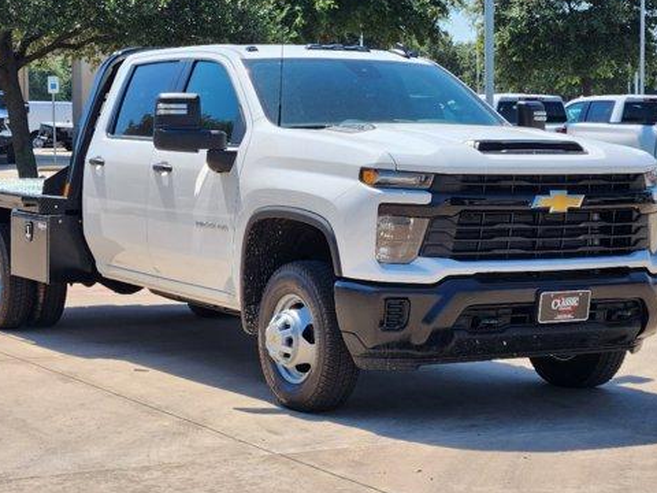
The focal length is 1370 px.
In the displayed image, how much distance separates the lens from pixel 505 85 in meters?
51.1

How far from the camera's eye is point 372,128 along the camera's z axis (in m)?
7.56

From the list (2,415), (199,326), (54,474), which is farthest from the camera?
(199,326)

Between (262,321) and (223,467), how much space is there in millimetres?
1477

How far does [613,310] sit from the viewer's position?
24.3ft

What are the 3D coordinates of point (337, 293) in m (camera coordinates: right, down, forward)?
(0.04, 0.24, 6.95)

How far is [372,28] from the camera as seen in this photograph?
40.0m

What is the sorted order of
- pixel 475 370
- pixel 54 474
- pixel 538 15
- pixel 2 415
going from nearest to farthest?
pixel 54 474 < pixel 2 415 < pixel 475 370 < pixel 538 15

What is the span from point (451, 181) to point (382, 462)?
144 cm

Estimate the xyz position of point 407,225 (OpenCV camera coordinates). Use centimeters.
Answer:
(39, -11, 681)

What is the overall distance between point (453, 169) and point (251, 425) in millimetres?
1710

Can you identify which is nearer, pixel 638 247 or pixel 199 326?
pixel 638 247

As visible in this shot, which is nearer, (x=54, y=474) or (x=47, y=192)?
(x=54, y=474)

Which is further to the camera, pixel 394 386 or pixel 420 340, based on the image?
pixel 394 386

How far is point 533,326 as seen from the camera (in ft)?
23.3

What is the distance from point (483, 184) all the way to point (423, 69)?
2.17 m

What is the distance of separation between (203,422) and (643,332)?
7.98ft

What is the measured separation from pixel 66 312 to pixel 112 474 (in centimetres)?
579

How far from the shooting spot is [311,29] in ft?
119

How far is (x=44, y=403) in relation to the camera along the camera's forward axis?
774cm

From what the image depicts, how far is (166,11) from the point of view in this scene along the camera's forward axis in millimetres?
22445

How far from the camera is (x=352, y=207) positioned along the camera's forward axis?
22.6 ft

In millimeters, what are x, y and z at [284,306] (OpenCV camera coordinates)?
(-243, 325, 7492)
